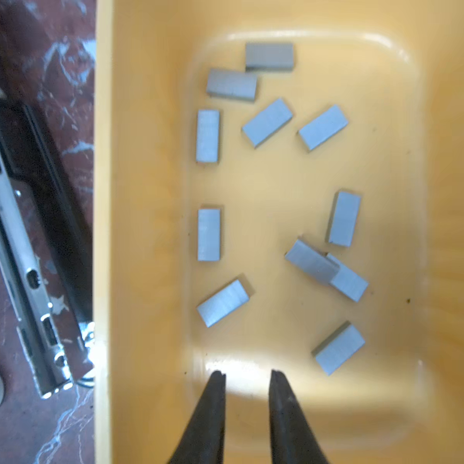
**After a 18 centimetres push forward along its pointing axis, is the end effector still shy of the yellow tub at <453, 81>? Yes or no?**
no

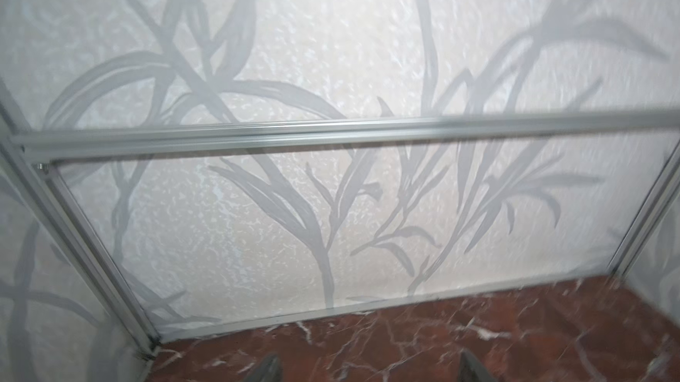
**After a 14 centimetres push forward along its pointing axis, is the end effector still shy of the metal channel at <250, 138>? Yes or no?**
yes

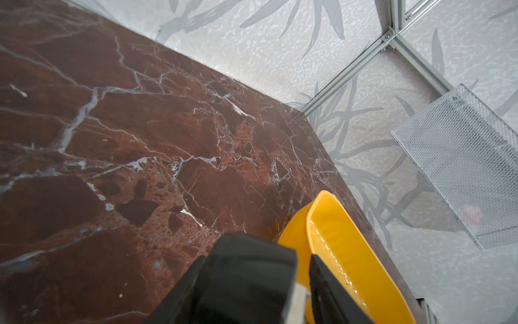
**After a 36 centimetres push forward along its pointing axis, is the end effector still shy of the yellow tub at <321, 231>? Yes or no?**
no

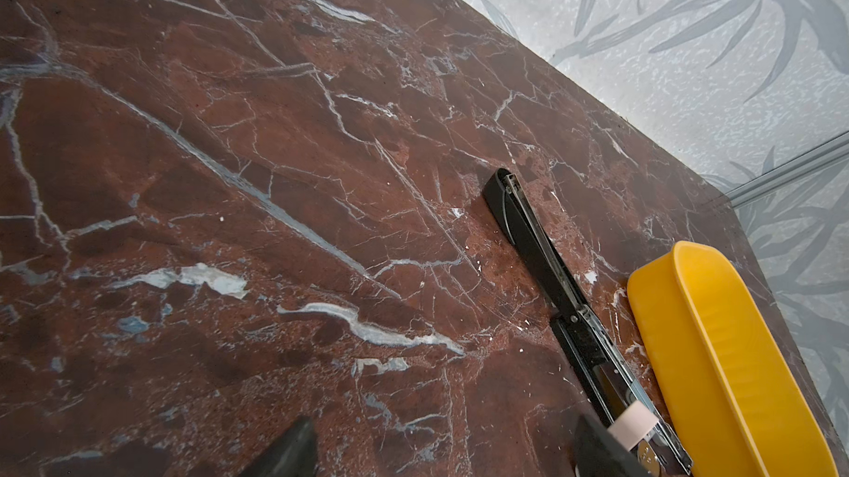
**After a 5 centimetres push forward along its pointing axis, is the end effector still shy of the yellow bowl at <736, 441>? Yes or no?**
yes

